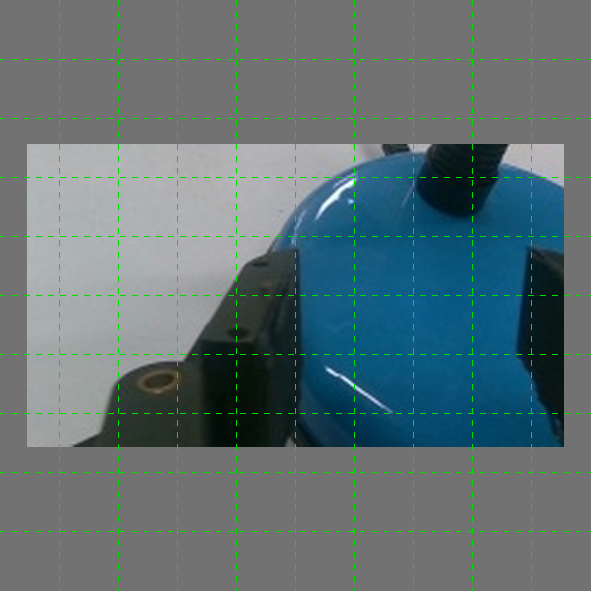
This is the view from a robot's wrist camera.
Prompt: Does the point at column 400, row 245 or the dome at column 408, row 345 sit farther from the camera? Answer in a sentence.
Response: The farther one is the point at column 400, row 245.

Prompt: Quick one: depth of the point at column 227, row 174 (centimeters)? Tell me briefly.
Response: Maybe 20.7 cm.

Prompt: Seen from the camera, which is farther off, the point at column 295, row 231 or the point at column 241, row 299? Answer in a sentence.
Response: It would be the point at column 295, row 231.

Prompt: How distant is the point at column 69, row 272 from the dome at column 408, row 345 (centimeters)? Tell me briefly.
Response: roughly 10.3 cm

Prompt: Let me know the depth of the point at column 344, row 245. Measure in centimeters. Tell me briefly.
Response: Maybe 15.2 cm.

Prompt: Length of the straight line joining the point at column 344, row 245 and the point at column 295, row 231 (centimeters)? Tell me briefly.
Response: ~1.5 cm

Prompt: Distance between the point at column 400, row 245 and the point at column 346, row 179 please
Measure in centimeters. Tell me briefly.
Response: Approximately 3.3 cm.

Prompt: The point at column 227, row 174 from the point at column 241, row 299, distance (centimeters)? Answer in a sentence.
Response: I'd say 13.1 cm.

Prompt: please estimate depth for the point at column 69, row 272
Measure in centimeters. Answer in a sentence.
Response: I'd say 16.7 cm.

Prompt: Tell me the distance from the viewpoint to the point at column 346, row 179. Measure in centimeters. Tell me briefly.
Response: Approximately 17.3 cm.

